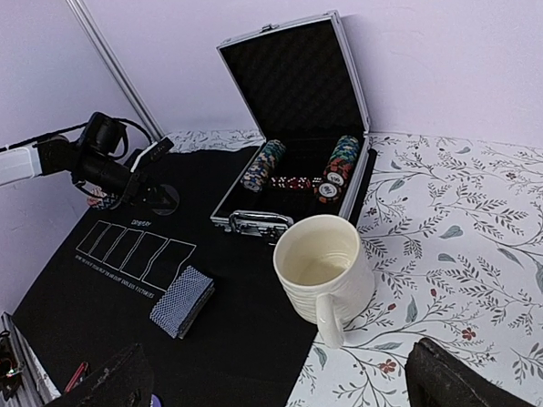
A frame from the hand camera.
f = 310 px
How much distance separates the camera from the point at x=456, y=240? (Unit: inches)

13.0 in

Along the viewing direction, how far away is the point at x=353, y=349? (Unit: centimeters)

29.5 cm

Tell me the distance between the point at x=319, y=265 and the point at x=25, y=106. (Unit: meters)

0.807 m

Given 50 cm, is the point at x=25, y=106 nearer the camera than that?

No

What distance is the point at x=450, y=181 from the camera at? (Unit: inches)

15.5 in

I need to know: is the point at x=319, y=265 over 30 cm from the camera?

Yes

